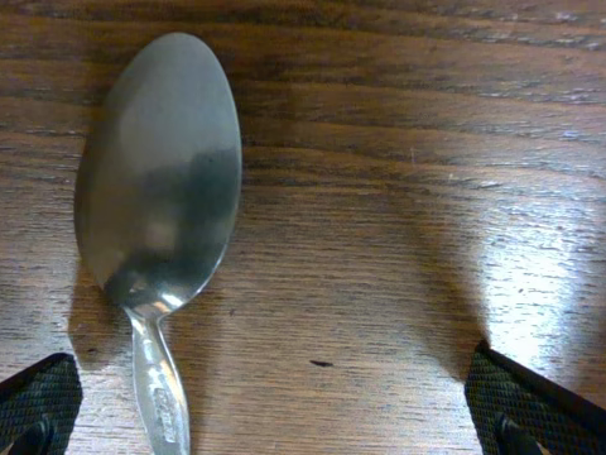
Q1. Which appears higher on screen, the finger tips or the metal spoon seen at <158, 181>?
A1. The metal spoon seen at <158, 181>.

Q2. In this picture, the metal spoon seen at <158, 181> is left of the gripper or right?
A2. Left.

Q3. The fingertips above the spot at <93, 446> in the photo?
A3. Yes.

